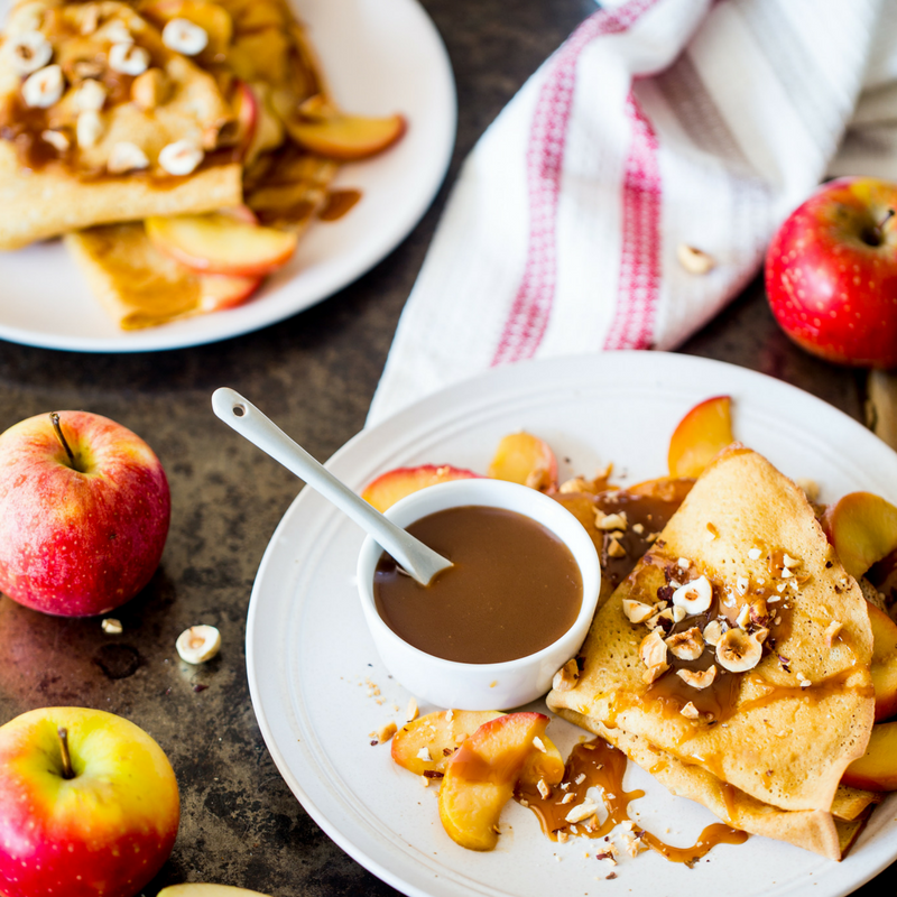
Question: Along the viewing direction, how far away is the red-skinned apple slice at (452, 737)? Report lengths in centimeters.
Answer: About 50.5 centimeters.

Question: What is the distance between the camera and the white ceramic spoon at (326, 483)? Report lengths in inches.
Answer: About 19.9 inches.

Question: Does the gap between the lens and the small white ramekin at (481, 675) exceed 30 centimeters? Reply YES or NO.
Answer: YES.

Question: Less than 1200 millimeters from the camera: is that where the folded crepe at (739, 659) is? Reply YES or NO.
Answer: YES.

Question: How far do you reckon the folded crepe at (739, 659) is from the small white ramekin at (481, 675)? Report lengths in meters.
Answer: About 0.088 meters.

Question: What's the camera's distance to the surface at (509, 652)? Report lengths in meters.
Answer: About 0.497 meters.

